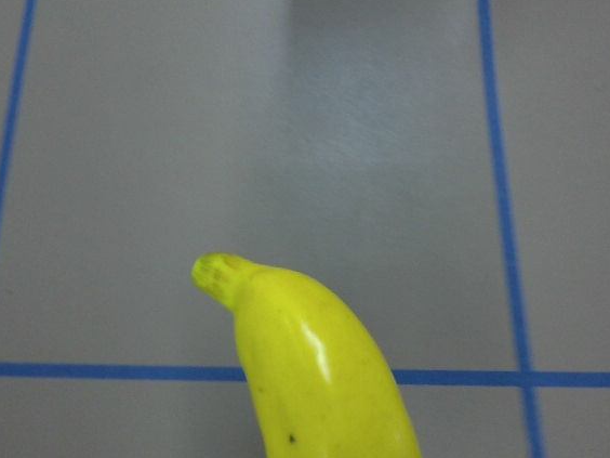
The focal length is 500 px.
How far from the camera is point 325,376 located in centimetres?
12.6

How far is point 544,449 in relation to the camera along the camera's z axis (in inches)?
13.14

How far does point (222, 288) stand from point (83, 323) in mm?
250

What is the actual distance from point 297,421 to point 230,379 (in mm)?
244

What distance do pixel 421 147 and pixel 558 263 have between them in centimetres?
13.4

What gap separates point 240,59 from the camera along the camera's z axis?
1.387 ft

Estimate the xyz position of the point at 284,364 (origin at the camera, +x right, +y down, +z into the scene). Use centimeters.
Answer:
(-0.5, 3.6, 13.3)

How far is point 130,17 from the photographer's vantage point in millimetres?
439

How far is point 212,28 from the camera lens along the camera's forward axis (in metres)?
0.431

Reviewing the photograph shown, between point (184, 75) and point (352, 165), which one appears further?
point (184, 75)

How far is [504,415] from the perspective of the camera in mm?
341

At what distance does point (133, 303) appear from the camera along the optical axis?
0.376m

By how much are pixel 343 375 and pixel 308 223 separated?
26.0cm

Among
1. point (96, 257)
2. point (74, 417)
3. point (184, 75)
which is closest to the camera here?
point (74, 417)

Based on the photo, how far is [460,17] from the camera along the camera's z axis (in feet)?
1.390

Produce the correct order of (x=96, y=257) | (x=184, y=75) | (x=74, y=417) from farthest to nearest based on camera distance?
(x=184, y=75) → (x=96, y=257) → (x=74, y=417)

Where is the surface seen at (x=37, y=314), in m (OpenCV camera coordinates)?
(-0.203, 0.065, 0.379)

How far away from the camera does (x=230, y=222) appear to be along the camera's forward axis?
0.387 m

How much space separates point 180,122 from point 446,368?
28.1 centimetres

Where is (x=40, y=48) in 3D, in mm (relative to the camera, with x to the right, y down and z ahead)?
(-231, -158, 437)

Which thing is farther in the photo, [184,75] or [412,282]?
[184,75]

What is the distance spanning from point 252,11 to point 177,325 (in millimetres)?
272
